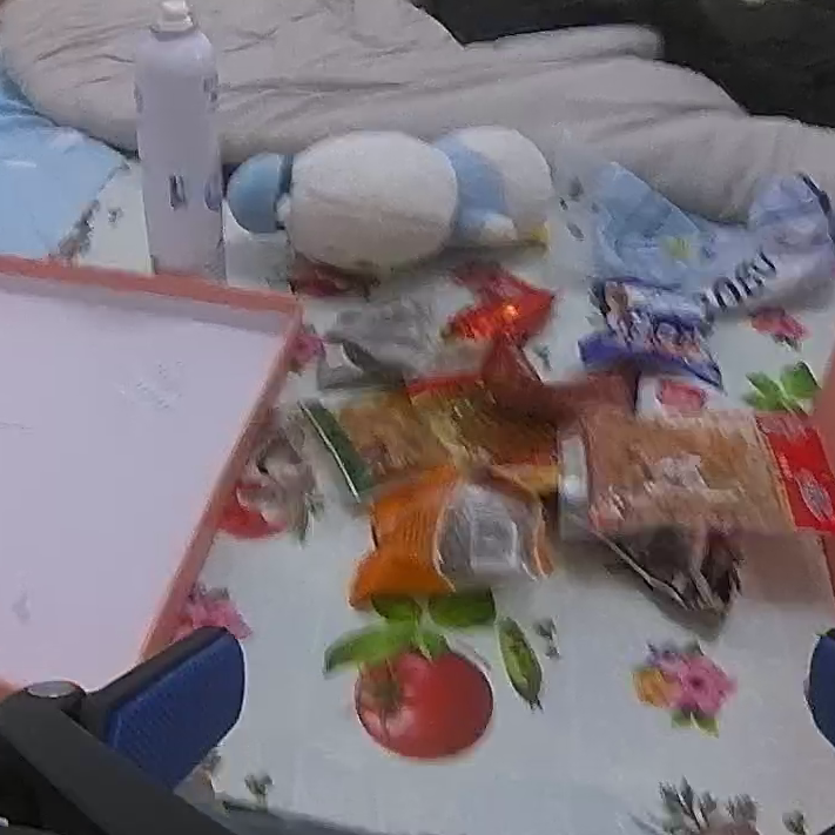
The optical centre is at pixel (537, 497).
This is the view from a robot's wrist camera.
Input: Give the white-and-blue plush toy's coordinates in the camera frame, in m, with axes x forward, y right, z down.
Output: (0.635, -0.120, -0.173)
